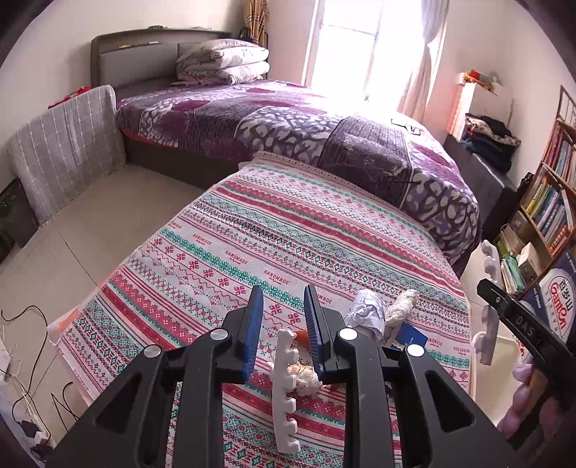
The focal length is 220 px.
depth to pixel [314, 213] (centimeters) = 43.6
pixel [393, 290] ↔ pixel [98, 216] distance (centimeters) = 109.2
camera range to pixel [170, 168] (centimeters) = 89.8
